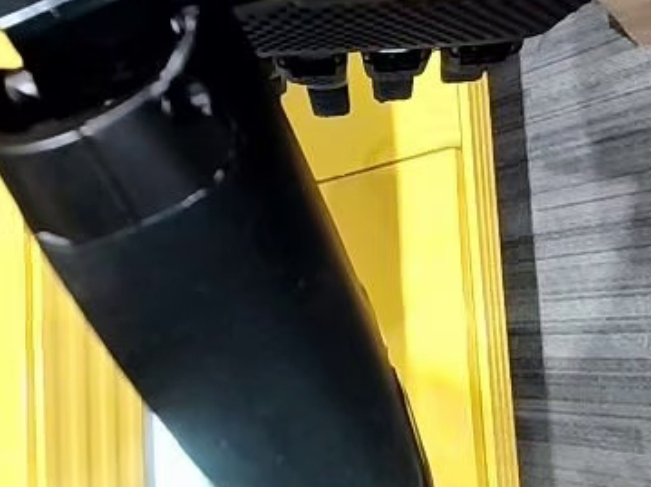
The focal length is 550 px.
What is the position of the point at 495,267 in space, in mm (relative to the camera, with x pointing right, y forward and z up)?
(174, 557, -23)

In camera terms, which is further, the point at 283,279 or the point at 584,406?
the point at 584,406

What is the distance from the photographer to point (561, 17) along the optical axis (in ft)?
0.240

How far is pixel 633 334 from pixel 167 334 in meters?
0.652

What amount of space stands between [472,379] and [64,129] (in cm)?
53.2

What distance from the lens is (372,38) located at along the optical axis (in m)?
0.081

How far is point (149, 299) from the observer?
0.066 metres

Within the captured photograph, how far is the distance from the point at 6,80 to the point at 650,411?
2.258ft

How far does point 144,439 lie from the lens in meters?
0.302

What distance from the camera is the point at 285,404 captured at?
0.076 m

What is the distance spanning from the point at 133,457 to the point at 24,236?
127 millimetres

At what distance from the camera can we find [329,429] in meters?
0.080

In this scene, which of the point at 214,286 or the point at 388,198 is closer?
the point at 214,286

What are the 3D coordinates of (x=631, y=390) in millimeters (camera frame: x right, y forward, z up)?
(342, 605, -163)

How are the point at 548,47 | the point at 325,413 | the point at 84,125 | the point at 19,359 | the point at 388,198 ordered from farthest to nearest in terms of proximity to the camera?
the point at 548,47
the point at 388,198
the point at 19,359
the point at 325,413
the point at 84,125

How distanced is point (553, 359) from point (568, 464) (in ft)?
0.412

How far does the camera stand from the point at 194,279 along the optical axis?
0.214 ft

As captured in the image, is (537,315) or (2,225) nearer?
(2,225)

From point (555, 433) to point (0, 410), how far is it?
0.601 metres

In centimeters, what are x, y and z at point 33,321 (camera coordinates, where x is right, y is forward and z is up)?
(-14.2, 27.3, -3.8)

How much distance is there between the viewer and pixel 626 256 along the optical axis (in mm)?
608

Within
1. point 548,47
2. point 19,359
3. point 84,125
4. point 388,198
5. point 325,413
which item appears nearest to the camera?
point 84,125

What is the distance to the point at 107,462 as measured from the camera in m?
0.285
